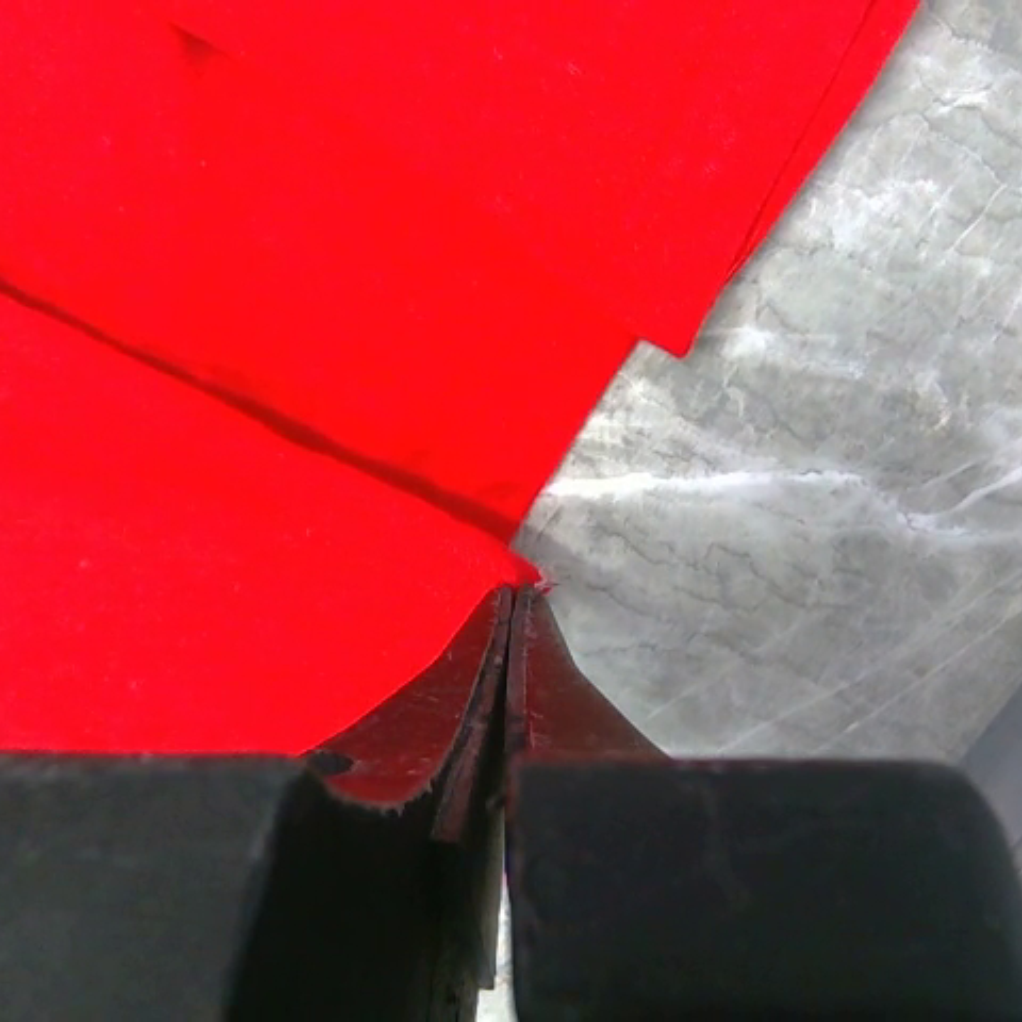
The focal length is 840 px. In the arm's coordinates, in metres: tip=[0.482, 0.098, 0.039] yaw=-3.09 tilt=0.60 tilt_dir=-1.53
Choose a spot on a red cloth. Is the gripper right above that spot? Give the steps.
Red cloth: pixel (388, 228)
Where the gripper would land: (519, 569)
Gap right in the picture: about -0.023 m
Gap up in the picture: about 0.066 m
Picture right, in the arm's axes = (cos(yaw), sin(yaw)) = (cos(-3.09), sin(-3.09)) = (-0.999, -0.052)
Picture up, in the arm's axes = (-sin(yaw), cos(yaw)) = (0.052, -0.999)
Move = gap right * picture right + gap up * picture up = -0.023 * (-0.999, -0.052) + 0.066 * (0.052, -0.999) = (0.026, -0.065) m
Target = tip + move = (0.482, 0.098) + (0.026, -0.065) = (0.508, 0.033) m
Distance to move = sqrt(0.026^2 + (-0.065)^2) = 0.070 m
Lined up (within 0.02 m)? 0.070 >= 0.02, so no
